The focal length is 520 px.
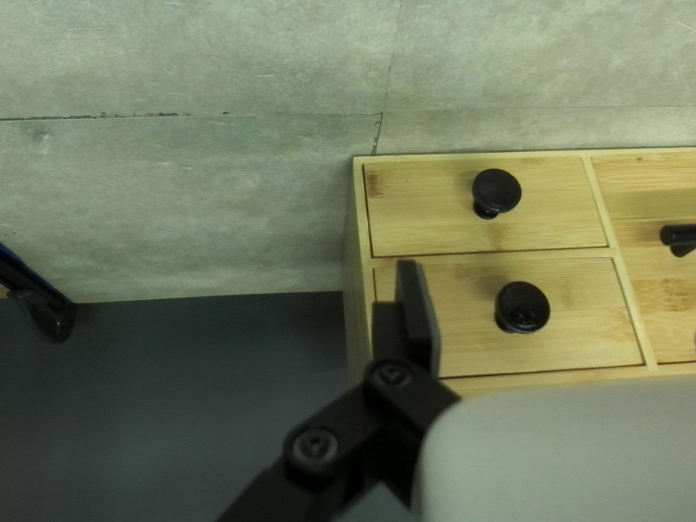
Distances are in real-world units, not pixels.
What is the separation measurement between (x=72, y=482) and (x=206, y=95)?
0.45 meters

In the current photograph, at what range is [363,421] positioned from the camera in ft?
0.33

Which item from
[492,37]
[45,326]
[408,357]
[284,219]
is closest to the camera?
[408,357]

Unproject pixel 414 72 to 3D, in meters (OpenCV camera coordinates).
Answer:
(0.037, -0.105, 0.287)

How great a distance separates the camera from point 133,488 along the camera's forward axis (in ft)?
1.75

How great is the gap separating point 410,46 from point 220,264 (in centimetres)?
30.5

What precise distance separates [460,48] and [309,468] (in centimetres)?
24.5

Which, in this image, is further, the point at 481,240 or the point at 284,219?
the point at 284,219

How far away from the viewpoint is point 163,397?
1.853 ft

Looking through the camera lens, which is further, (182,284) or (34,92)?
(182,284)

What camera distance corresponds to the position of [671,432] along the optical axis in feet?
0.23

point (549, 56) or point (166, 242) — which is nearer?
point (549, 56)

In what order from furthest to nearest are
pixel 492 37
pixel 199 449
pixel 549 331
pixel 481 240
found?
pixel 199 449, pixel 481 240, pixel 549 331, pixel 492 37

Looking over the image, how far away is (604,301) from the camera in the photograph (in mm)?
311

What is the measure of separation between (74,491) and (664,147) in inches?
24.47

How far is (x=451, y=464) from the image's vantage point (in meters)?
0.07

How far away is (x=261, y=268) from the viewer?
0.52 meters

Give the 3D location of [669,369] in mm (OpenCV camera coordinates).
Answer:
(186, 62, 295)

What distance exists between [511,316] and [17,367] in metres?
0.54

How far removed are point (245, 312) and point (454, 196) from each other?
1.068ft

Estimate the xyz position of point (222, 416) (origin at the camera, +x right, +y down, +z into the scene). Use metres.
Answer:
(-0.137, 0.169, 0.562)

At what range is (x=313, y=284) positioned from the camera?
0.57 meters

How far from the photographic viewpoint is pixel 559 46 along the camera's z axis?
277 mm
